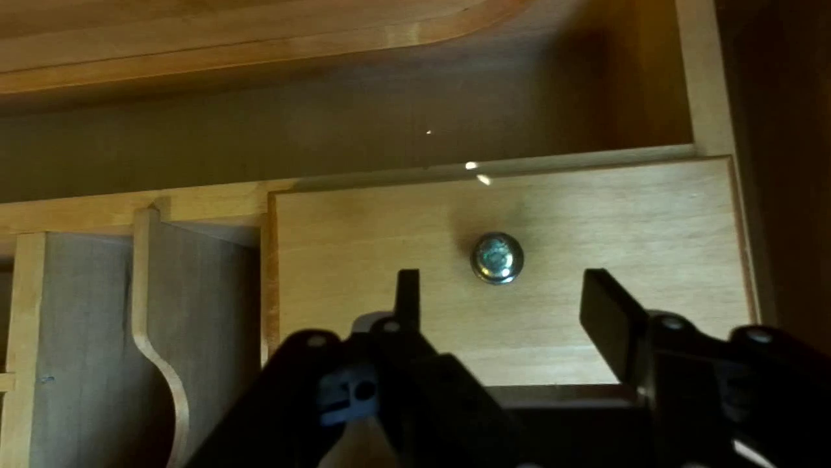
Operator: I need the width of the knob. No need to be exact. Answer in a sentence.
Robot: To grasp the knob, the gripper must open about 22 mm.
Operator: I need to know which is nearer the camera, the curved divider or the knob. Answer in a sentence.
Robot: The curved divider and the knob differ in depth, and the closer of them is the knob.
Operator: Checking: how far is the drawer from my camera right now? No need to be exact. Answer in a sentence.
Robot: The distance between the lens and the drawer is 213 mm.
